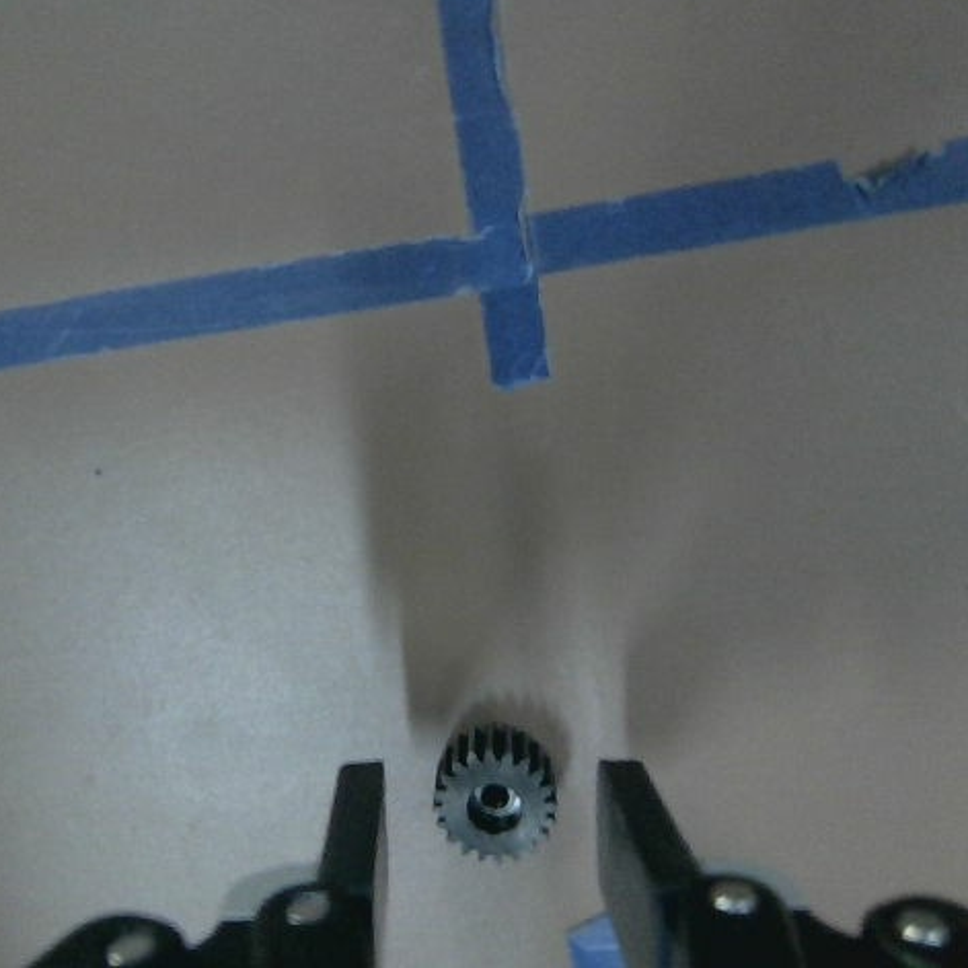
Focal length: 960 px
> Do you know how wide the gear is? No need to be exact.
2 cm
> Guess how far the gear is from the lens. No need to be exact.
Its depth is about 17 cm.
